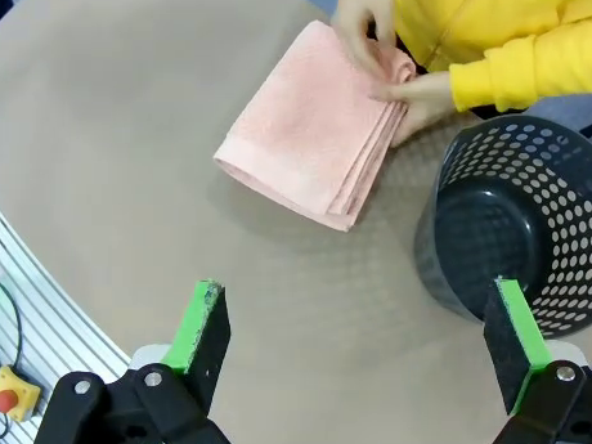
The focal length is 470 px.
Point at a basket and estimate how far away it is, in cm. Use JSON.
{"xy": [528, 205], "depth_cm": 63.3}
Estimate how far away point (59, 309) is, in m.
0.71
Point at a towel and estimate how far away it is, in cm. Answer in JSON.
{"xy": [308, 143], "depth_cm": 60.3}
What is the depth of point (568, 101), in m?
1.74
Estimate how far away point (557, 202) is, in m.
0.58
